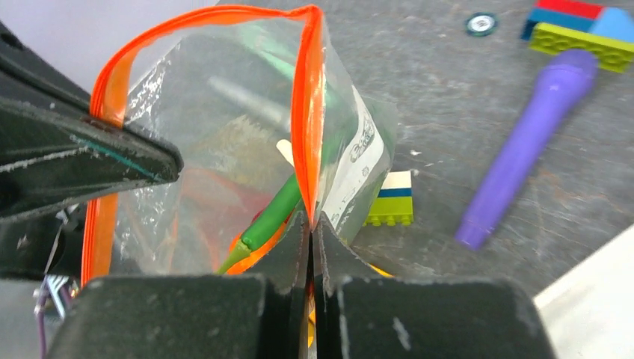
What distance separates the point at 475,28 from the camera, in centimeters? 41.9 cm
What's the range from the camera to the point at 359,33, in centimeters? 48.3 cm
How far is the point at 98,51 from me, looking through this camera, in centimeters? 59.4 cm
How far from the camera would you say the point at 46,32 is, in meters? 0.530 m
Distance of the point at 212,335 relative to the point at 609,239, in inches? 15.3 in
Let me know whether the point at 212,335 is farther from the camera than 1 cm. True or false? true
